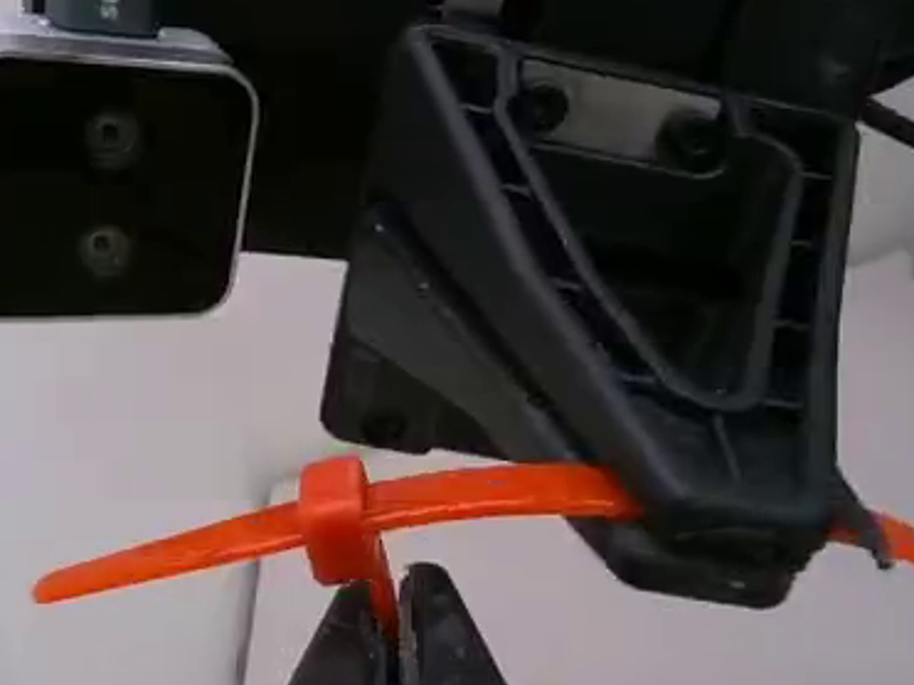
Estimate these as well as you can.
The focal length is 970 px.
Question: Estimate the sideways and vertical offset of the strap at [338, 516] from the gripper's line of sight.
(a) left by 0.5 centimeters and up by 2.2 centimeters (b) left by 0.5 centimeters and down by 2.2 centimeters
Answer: (a)

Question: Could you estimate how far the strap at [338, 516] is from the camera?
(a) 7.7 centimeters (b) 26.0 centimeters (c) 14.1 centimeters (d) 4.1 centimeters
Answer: (a)

